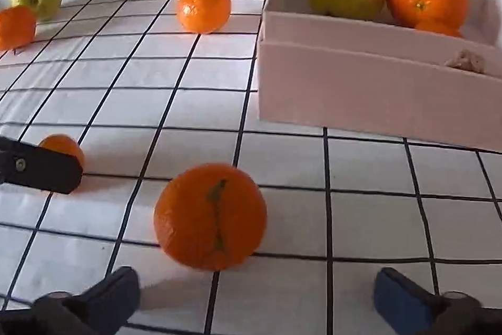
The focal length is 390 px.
Is the pink box near [409, 99] on the right-hand or left-hand side of the larger orange near [210, 216] in this picture?
=> right
Moving the pink box near [409, 99] toward the larger orange near [210, 216]: up or down, as seen in the picture?
=> down
Is the width of the larger orange near [210, 216] under 0.07 meters?
=> yes
